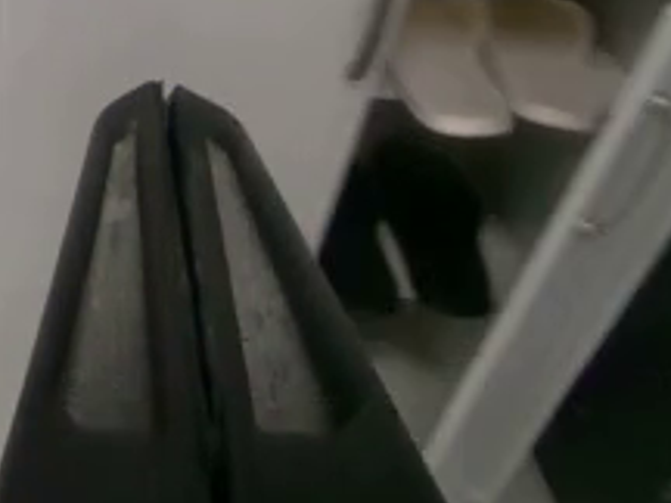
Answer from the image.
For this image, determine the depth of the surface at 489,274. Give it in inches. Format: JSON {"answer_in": 22.6}
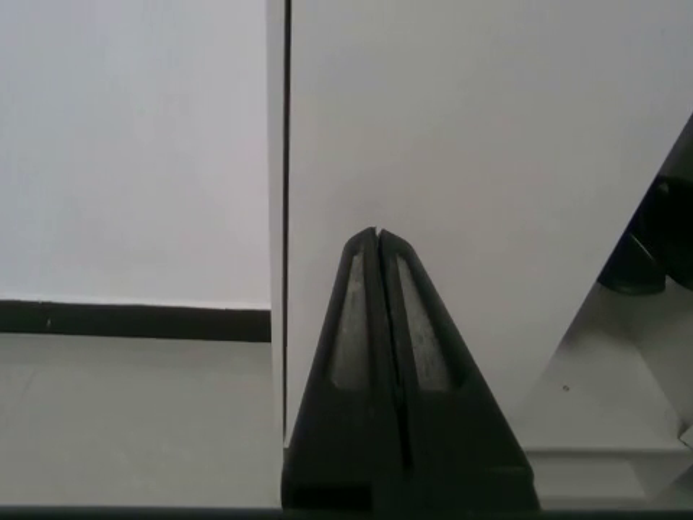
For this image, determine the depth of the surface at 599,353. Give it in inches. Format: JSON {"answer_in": 15.4}
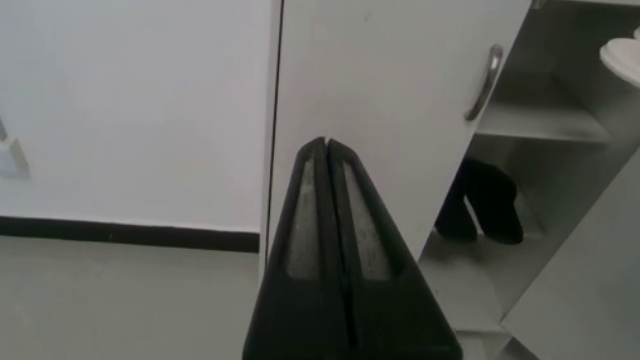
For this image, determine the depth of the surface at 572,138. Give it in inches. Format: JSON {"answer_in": 14.6}
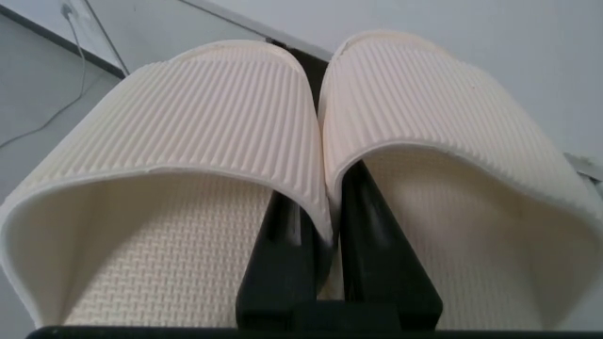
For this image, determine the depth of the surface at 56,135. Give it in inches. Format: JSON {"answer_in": 29.7}
